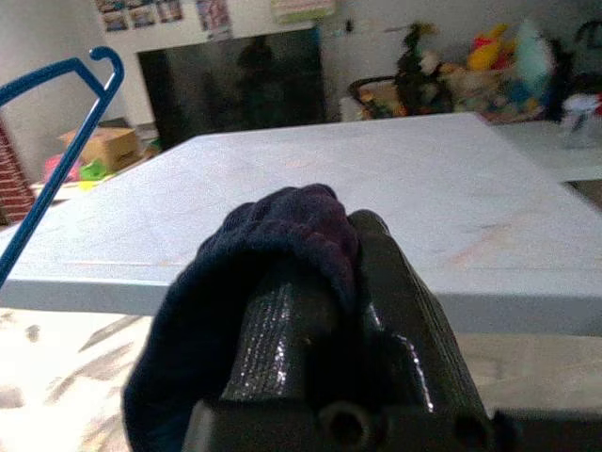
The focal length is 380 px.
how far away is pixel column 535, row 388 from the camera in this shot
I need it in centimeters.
Roughly 98.6 cm
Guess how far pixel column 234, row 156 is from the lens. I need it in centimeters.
Roughly 79.3 cm
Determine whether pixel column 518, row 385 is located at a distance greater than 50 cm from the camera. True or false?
True
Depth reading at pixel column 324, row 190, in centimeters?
Roughly 8.3 cm
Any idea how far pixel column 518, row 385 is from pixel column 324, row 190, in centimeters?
Roughly 116.4 cm
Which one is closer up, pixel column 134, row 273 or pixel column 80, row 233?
Pixel column 134, row 273
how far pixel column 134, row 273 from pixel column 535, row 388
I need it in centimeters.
Roughly 105.9 cm
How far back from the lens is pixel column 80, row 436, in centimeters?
Roughly 105.1 cm
